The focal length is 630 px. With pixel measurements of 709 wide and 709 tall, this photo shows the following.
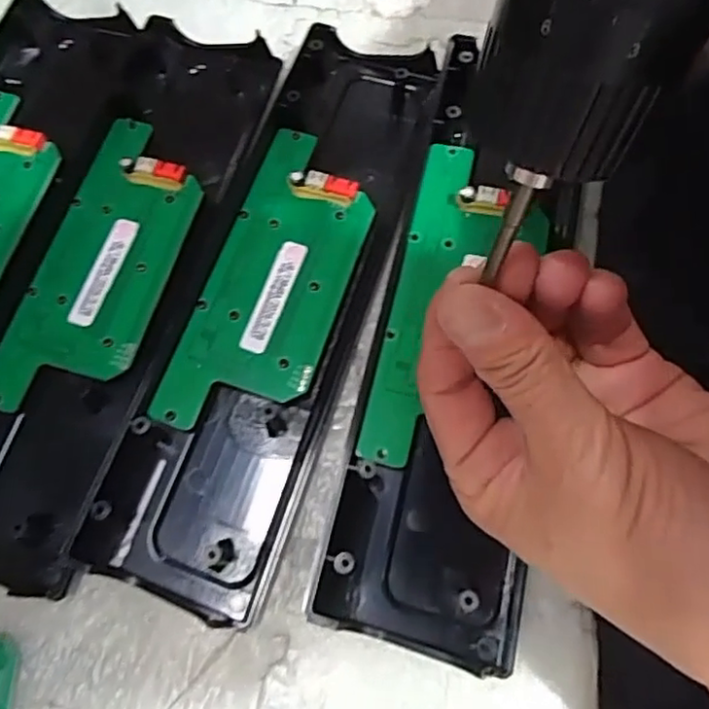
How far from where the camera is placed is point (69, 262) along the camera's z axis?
0.256 meters

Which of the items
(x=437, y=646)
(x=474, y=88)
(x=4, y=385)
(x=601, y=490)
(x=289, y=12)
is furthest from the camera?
(x=289, y=12)

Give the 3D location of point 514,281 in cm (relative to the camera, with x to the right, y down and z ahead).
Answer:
(3.8, -1.8, 15.1)

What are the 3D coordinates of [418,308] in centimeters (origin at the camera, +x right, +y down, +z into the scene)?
(2.5, -1.9, 25.0)

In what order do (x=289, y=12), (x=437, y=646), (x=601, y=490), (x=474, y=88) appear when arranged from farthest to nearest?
(x=289, y=12) → (x=474, y=88) → (x=437, y=646) → (x=601, y=490)

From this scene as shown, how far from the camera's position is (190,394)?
0.788 feet

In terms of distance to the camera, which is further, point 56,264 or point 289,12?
point 289,12

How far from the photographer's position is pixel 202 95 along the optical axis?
289 mm

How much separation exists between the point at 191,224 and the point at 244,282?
3.7cm

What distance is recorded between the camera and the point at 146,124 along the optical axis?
27.7 cm

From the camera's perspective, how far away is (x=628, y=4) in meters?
0.087

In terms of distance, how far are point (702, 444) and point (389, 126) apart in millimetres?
188

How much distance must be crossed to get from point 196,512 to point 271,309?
0.265 ft

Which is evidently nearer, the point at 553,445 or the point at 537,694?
the point at 553,445

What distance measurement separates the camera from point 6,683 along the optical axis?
0.222 m

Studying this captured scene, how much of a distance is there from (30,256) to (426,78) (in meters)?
0.196

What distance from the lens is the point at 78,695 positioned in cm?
22.2

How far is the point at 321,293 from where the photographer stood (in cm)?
25.2

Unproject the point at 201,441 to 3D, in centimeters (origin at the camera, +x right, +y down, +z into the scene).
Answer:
(-5.9, 3.3, 24.3)

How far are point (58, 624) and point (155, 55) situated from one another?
24.9 cm

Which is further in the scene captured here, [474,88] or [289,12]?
[289,12]

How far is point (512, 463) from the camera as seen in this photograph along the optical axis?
17.7 cm

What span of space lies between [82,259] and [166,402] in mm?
75
